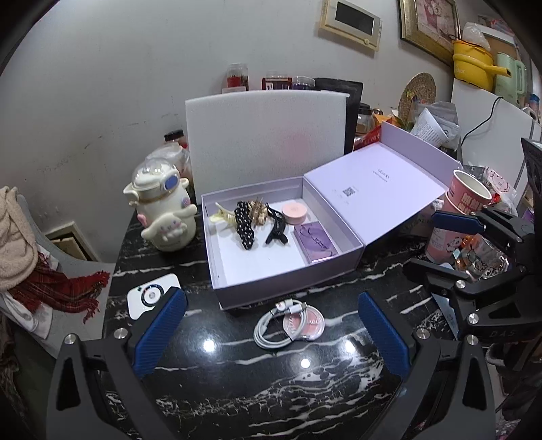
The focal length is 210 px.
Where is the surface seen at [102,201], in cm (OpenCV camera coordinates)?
(-62.8, -10.5, 58.7)

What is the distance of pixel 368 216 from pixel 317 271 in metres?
0.125

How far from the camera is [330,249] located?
1.092 feet

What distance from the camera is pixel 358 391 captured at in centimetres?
18.1

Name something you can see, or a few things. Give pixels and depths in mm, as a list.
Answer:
- black marble table (236, 372): 211 mm

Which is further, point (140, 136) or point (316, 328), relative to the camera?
point (140, 136)

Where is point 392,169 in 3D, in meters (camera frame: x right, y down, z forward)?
(0.247, -0.121, 0.355)

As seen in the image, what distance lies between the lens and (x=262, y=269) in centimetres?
32.9

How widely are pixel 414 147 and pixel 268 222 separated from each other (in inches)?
13.87

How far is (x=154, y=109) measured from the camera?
0.470m

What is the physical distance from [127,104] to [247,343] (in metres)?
0.681

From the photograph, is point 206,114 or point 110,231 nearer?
point 206,114

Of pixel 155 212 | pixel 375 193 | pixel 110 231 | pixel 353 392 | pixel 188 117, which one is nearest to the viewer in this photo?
pixel 353 392

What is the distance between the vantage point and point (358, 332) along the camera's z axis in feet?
0.799

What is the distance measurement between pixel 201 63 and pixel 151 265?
0.539 m

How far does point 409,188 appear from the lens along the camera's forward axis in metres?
0.312

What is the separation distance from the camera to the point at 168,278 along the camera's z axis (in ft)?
0.974

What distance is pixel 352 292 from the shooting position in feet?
0.963
